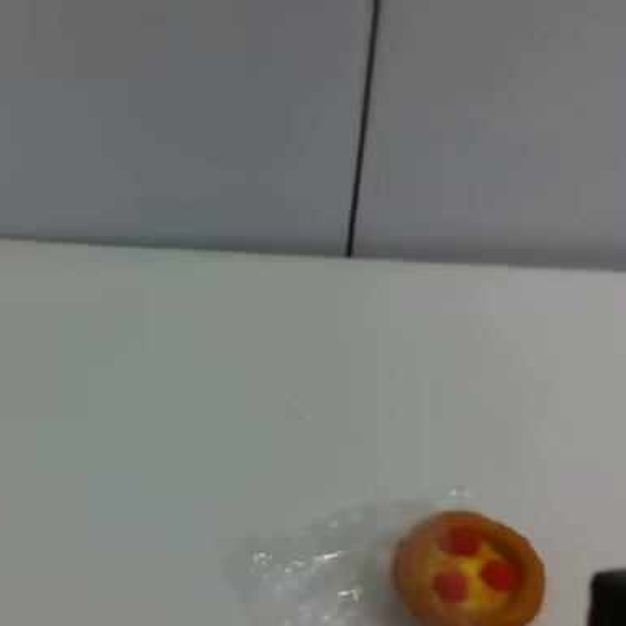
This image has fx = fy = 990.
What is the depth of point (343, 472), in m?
0.58
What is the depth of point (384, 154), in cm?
68.0
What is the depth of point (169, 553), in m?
0.54
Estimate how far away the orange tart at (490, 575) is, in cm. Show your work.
Actual size ~ 7.2 cm
Endpoints: (394, 575), (543, 575)
Size in the image = 543 - 394 = 149 px
Distance from the camera = focal length * actual size / size in the image = 990 * 7.2 / 149 = 47.8 cm
